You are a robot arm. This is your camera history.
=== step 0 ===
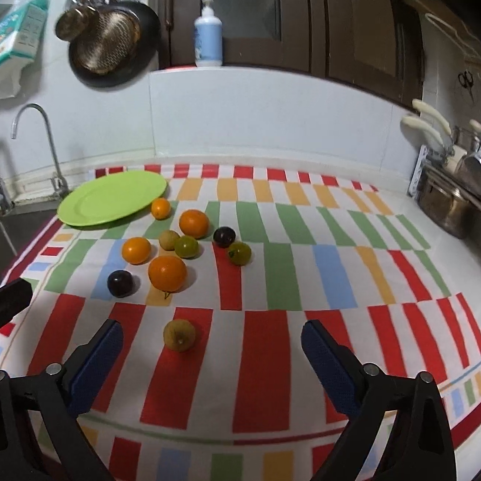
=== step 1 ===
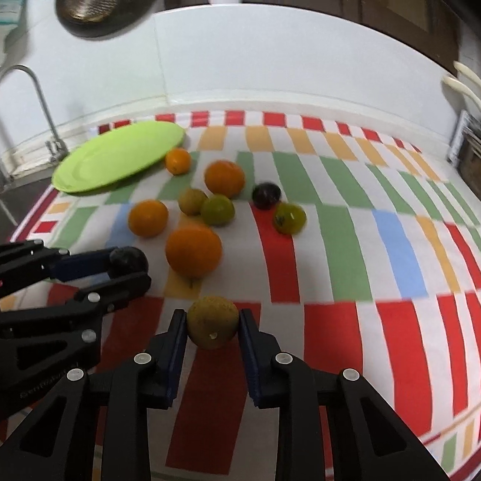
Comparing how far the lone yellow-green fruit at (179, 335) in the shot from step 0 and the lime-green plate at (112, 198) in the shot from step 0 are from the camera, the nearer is the lone yellow-green fruit.
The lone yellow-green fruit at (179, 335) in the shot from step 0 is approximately 0.03 meters in width.
